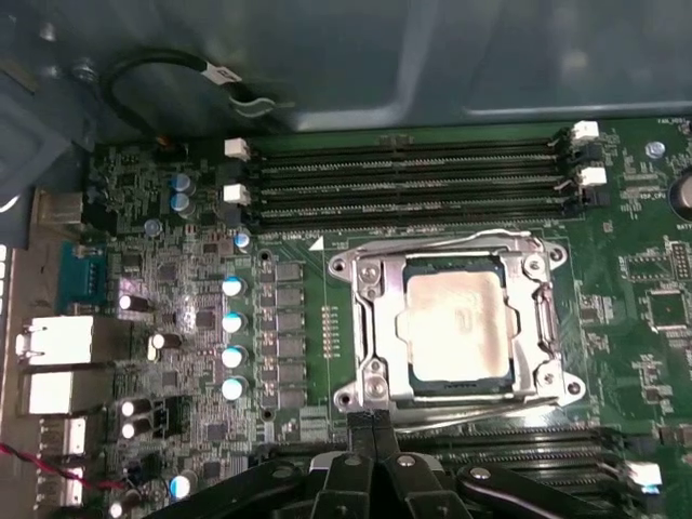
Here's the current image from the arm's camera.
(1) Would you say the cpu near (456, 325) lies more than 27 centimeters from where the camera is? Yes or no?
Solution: no
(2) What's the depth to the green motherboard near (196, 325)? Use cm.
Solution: 18.1 centimeters
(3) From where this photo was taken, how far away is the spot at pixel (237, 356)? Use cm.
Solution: 17.1 centimeters
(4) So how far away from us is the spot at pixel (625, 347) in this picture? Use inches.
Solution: 7.0 inches
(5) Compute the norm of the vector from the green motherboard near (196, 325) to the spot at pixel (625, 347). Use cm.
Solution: 18.1 centimeters
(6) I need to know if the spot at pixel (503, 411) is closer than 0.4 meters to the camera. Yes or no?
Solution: yes
